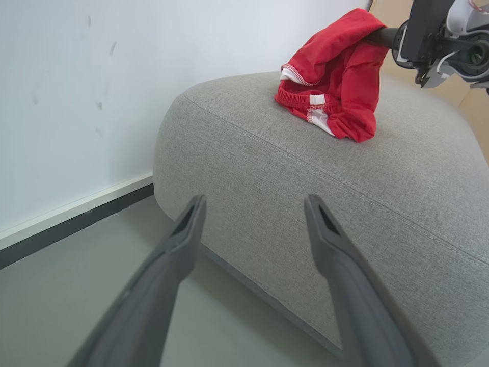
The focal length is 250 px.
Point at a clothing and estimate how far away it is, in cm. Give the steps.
Pixel: (328, 89)
Opposite edges: (288, 61), (379, 79)
Apparent span = sqrt((379 - 288)**2 + (79 - 61)**2) = 93 px
True span ~ 12.8 cm
Distance = focal length * true span / apparent span = 250 * 12.8 / 93 = 34.4 cm
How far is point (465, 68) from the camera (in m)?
0.248
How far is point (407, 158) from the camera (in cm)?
32.0
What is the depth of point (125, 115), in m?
0.457
